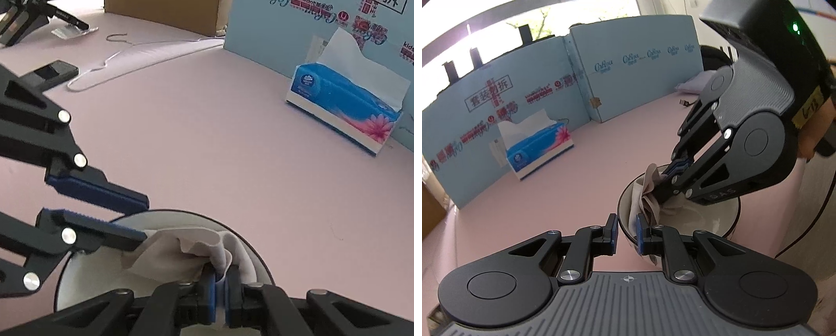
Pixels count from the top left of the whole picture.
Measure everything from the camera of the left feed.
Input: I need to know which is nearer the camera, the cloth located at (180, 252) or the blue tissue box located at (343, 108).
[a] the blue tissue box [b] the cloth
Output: [b]
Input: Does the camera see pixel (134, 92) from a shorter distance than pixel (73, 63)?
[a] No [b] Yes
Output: [b]
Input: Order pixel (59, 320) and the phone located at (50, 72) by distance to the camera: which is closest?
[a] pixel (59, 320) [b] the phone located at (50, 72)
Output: [a]
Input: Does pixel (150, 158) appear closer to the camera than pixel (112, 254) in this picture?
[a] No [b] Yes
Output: [a]
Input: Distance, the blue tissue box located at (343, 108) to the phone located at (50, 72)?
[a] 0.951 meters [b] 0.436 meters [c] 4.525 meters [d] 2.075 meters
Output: [b]
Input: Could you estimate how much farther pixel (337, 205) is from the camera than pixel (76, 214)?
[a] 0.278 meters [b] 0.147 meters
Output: [b]
